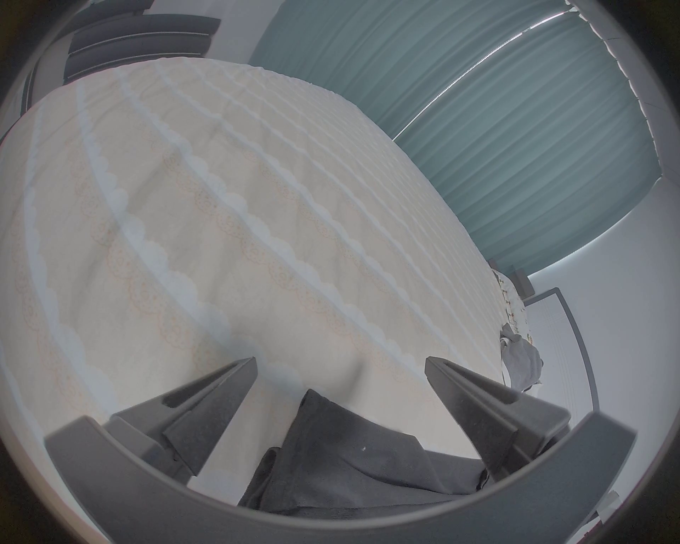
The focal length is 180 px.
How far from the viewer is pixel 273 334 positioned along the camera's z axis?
11.5 centimetres

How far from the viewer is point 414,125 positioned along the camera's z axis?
103.9 cm

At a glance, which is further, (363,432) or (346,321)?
(346,321)

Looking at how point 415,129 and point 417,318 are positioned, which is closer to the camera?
point 417,318

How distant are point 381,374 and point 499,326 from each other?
770 millimetres

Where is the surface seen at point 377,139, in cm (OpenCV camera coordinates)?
(14.7, -52.0, 61.4)

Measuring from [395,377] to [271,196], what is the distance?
214mm

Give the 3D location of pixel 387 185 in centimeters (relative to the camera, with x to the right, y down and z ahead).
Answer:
(10.8, -19.7, 38.4)

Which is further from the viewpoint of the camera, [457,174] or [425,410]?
[457,174]

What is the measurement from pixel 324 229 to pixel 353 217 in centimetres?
6.2

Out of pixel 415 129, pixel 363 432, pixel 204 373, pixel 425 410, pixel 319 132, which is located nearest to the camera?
pixel 204 373

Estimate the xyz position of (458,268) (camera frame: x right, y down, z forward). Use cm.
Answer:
(32.9, -0.9, 45.5)

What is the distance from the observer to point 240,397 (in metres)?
0.073

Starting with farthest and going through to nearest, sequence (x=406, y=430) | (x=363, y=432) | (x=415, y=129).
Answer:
(x=415, y=129), (x=406, y=430), (x=363, y=432)

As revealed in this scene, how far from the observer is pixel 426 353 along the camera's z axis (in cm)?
20.5

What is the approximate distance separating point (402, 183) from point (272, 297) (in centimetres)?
50.1

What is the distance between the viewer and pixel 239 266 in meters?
0.120

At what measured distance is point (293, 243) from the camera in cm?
15.7

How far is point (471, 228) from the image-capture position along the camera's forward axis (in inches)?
52.67

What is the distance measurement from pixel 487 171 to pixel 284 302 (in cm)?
163.3

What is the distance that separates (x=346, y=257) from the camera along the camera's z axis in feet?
0.627

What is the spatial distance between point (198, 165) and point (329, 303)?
174 mm

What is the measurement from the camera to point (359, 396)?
0.130 metres
